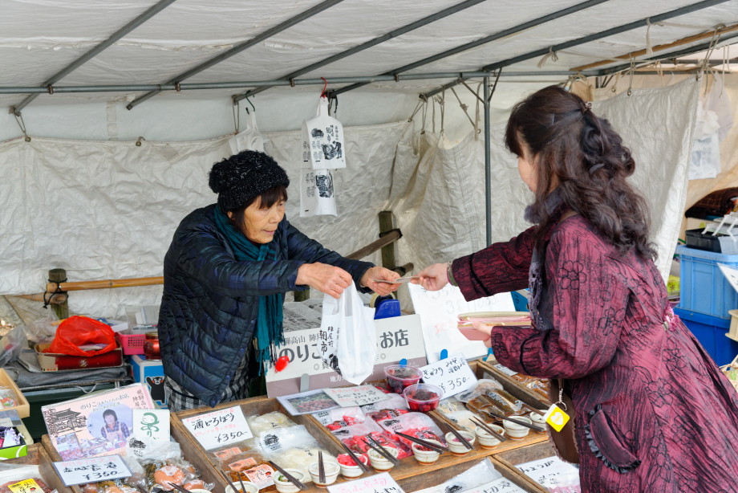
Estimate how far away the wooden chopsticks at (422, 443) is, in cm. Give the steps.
Endpoints: (395, 433), (447, 451)
Physical size ~ 17.3 cm
Apparent size = sqrt((447 - 395)**2 + (451 - 433)**2) = 55 px
Focal length ~ 650 px
Depth = focal length * physical size / apparent size = 650 * 17.3 / 55 = 204.5 cm
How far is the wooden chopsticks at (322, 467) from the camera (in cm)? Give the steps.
Endpoints: (319, 450), (323, 484)
Physical size ~ 9.8 cm
Apparent size = sqrt((323 - 319)**2 + (484 - 450)**2) = 34 px
Depth = focal length * physical size / apparent size = 650 * 9.8 / 34 = 187.4 cm
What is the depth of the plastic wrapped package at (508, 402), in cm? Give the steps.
Endpoints: (487, 390), (523, 414)
Physical size ~ 16.1 cm
Apparent size = sqrt((523 - 487)**2 + (414 - 390)**2) = 43 px
Depth = focal length * physical size / apparent size = 650 * 16.1 / 43 = 243.4 cm
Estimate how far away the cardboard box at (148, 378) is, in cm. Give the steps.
Endpoints: (148, 359), (155, 407)
Physical size ~ 28.2 cm
Apparent size = sqrt((155 - 148)**2 + (407 - 359)**2) = 49 px
Depth = focal length * physical size / apparent size = 650 * 28.2 / 49 = 374.1 cm
